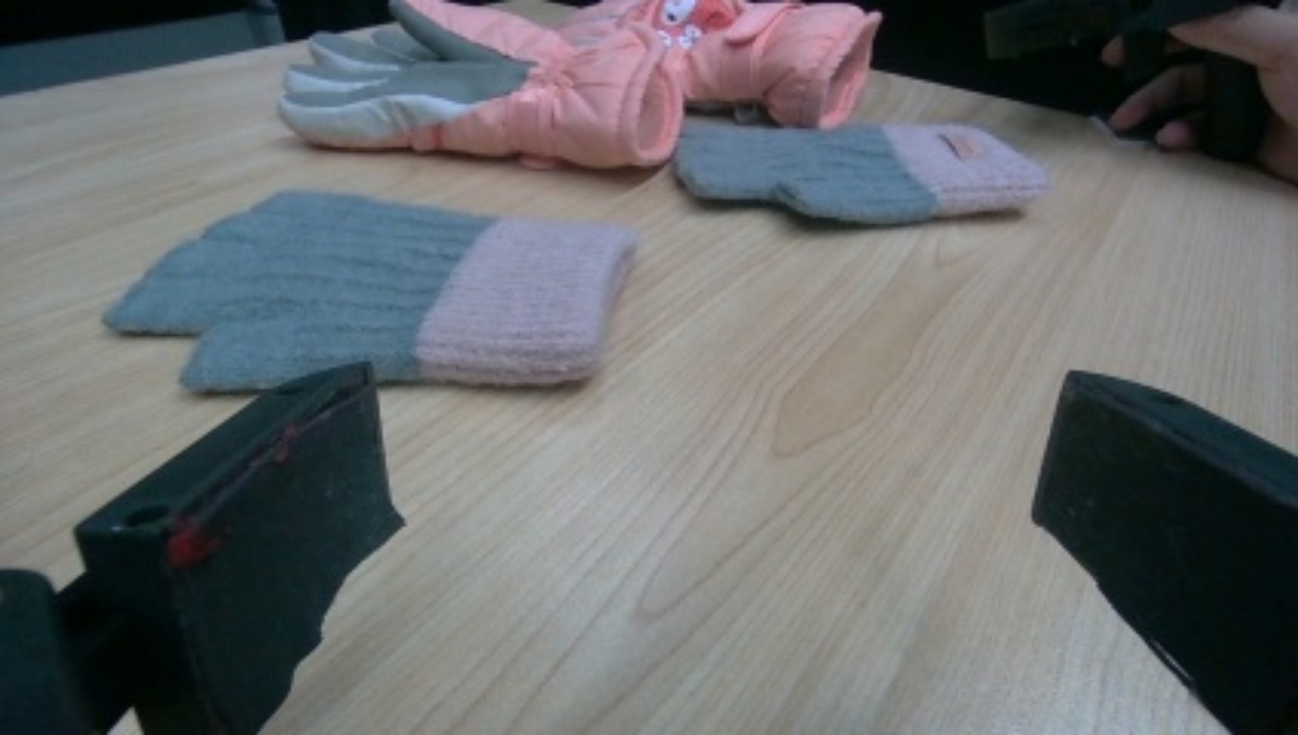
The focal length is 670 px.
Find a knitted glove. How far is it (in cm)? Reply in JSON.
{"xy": [332, 280], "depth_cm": 21.4}
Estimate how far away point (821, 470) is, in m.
0.17
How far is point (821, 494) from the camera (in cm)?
16.5
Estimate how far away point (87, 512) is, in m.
0.15
